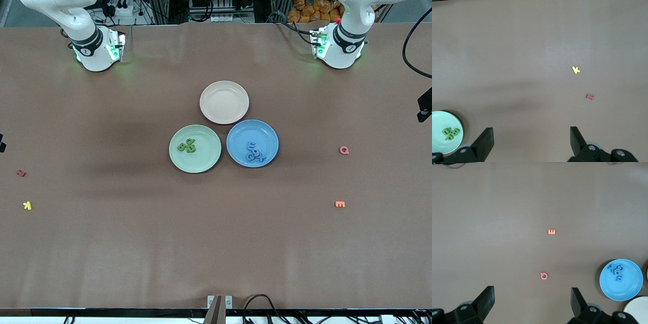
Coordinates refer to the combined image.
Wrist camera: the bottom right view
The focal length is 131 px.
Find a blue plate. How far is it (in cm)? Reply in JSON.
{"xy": [631, 292], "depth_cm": 60.7}
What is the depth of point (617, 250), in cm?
61.7
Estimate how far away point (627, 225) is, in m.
0.610
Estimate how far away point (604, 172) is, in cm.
60.1
